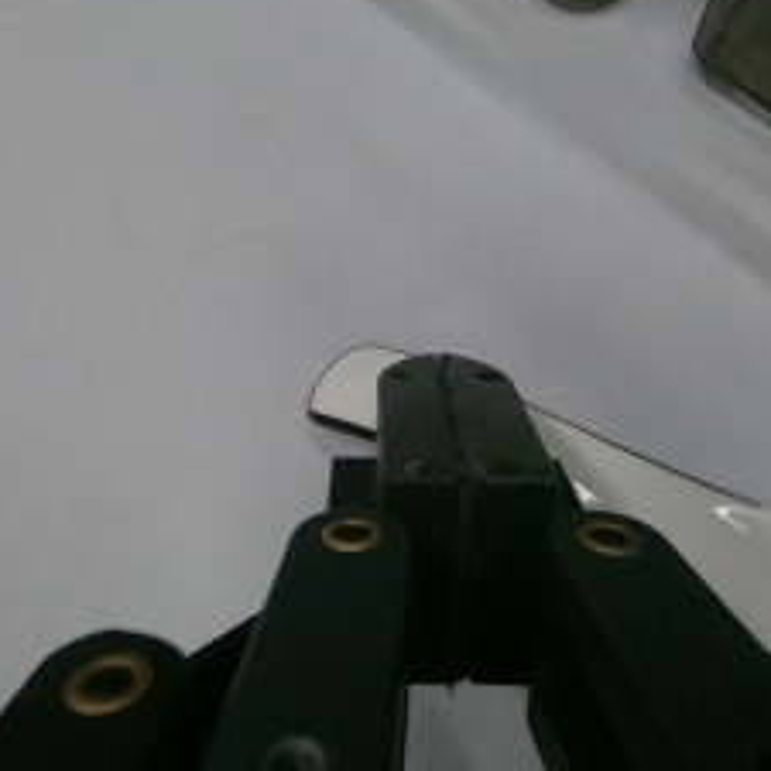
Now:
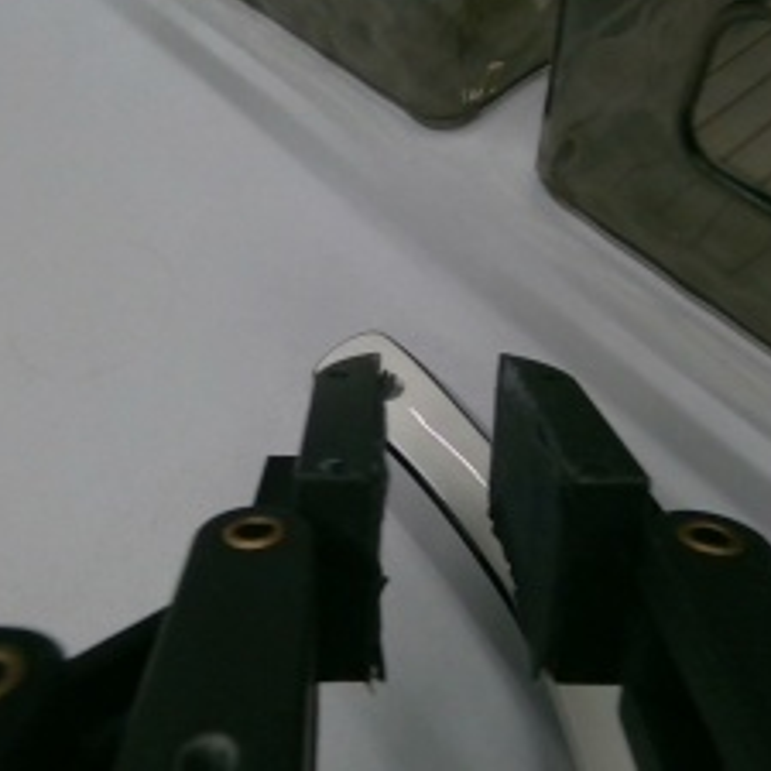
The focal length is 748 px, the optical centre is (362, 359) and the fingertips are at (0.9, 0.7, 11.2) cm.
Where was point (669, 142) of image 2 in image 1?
out of view
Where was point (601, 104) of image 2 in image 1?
out of view
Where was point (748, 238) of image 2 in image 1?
out of view
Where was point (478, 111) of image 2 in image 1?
out of view
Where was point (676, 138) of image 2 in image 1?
out of view
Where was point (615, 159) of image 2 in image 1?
out of view
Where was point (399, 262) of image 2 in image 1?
[539, 144]
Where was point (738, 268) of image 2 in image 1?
out of view
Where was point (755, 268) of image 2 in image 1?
out of view
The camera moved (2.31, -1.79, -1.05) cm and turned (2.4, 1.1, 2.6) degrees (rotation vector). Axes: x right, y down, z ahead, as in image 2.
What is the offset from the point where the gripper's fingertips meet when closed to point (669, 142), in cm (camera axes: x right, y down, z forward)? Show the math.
Match in image 1: out of view, so can't triangulate
Depth by eye ≈ 13.1 cm
Right of the camera = (x − centre x) × depth ÷ focal length = (669 − 362) × 13.1 ÷ 748 = 5.4 cm
Down from the camera = (y − centre y) × depth ÷ focal length = (142 − 359) × 13.1 ÷ 748 = -3.8 cm
From the fingertips = (right, down, depth) − fingertips = (5.4, -3.8, 13.1) − (0.9, 0.7, 11.2) = (4.5, -4.5, 1.9) cm
Between the fingers? no
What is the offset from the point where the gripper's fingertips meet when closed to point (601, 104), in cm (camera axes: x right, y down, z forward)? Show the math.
Match in image 1: out of view, so can't triangulate
Depth by eye ≈ 13.9 cm
Right of the camera = (x − centre x) × depth ÷ focal length = (601 − 362) × 13.9 ÷ 748 = 4.4 cm
Down from the camera = (y − centre y) × depth ÷ focal length = (104 − 359) × 13.9 ÷ 748 = -4.7 cm
From the fingertips = (right, down, depth) − fingertips = (4.4, -4.7, 13.9) − (0.9, 0.7, 11.2) = (3.5, -5.4, 2.7) cm
Between the fingers? no
